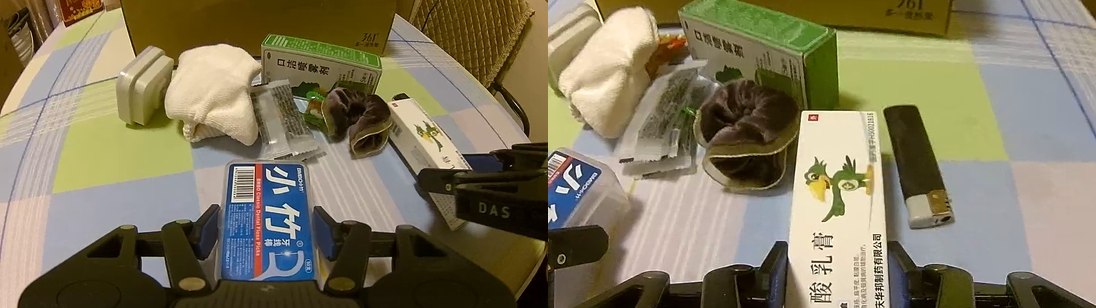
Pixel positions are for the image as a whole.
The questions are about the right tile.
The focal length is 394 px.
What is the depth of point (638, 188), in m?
0.214
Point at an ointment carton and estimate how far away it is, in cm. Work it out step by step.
Pixel: (838, 219)
Edges: (789, 235), (886, 235)
Span in the image = 886 - 789 = 97 px
True span ≈ 3.5 cm
Depth = focal length * true span / span in the image = 394 * 3.5 / 97 = 14.2 cm
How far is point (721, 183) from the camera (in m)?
0.206
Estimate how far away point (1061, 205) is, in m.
0.196
